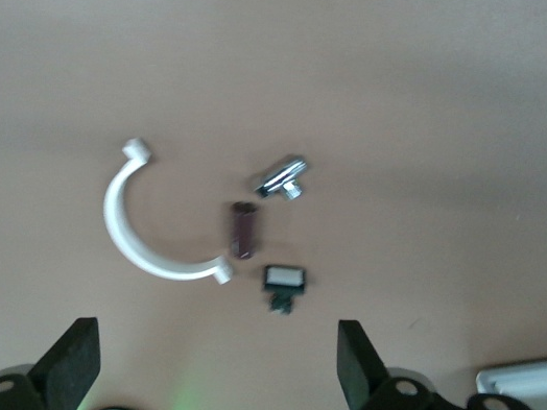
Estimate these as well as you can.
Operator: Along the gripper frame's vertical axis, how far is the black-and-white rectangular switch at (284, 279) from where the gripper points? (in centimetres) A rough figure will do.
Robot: Go 7 centimetres down.
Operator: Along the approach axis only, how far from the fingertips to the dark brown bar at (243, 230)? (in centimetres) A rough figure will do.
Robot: About 29 centimetres along the axis.
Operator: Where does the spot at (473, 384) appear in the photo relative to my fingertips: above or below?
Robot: The spot at (473, 384) appears below the fingertips in the photo.
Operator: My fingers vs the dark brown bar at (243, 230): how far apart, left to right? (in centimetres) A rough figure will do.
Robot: My estimate is 1 centimetre to the right.
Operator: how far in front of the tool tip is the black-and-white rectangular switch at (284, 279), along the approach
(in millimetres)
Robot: That'd be 306 millimetres.
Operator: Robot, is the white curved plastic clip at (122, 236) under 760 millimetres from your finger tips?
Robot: Yes.
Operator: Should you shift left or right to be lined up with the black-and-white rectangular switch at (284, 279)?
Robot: Hmm, right.
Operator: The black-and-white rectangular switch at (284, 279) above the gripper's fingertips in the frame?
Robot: Yes.
